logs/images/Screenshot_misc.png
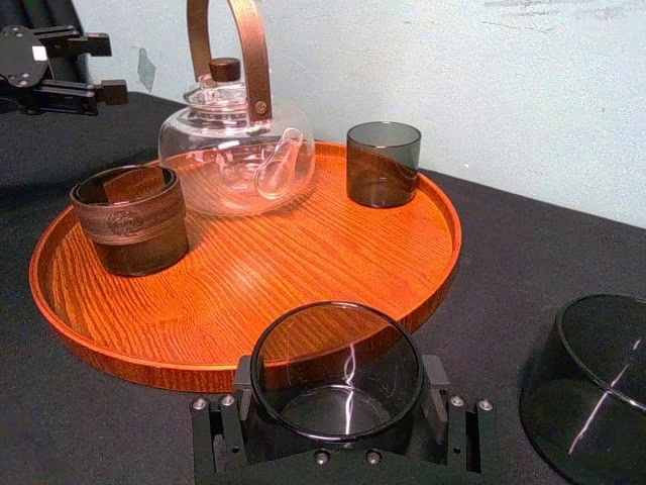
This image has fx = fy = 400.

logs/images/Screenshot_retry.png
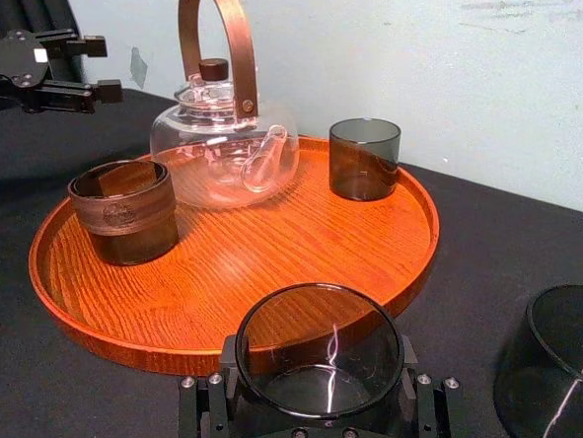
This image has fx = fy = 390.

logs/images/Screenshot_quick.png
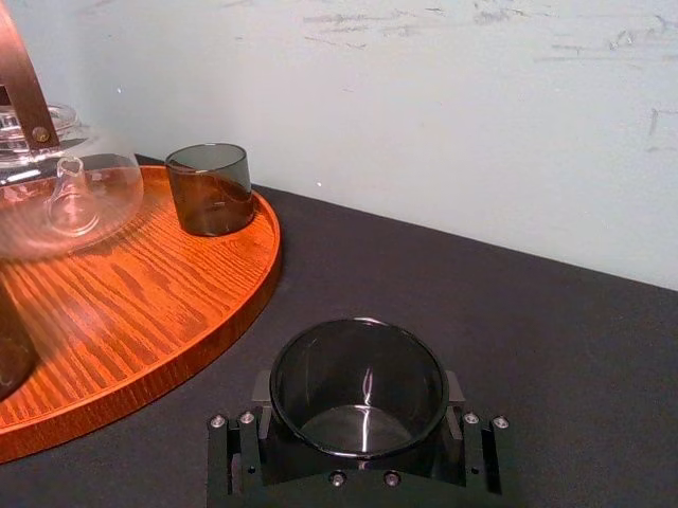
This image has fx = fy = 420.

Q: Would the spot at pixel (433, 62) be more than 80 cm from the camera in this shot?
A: Nope.
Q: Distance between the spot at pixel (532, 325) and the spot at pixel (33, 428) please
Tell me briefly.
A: About 27.1 cm.
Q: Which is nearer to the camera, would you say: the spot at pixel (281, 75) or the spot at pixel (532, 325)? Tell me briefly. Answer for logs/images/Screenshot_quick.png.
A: The spot at pixel (532, 325) is nearer the lens.
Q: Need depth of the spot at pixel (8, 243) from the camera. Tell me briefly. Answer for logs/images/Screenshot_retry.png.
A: I'd say 34.2 cm.
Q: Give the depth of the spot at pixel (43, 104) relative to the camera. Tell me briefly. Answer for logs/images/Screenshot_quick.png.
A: Roughly 27.8 cm from the viewpoint.
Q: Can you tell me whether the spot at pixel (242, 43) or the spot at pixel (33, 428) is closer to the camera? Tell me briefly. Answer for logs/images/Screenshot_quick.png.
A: The spot at pixel (33, 428), it seems.
